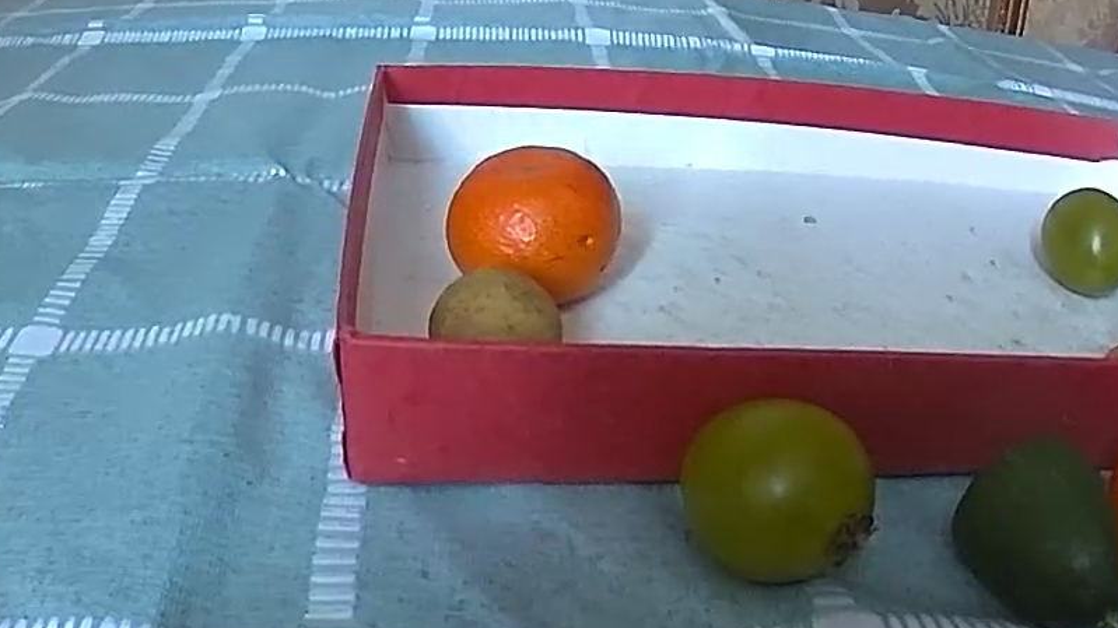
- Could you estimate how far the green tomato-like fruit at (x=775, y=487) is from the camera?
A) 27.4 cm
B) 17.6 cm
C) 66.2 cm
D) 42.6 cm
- B)
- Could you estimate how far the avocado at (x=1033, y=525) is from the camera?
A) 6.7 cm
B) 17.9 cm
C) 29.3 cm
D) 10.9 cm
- B)
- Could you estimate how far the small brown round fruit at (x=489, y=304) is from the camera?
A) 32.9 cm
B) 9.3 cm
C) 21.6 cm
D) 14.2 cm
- C)
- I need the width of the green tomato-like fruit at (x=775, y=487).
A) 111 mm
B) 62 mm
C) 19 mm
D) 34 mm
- D)
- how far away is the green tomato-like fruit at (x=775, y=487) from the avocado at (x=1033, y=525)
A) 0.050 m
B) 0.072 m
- A)
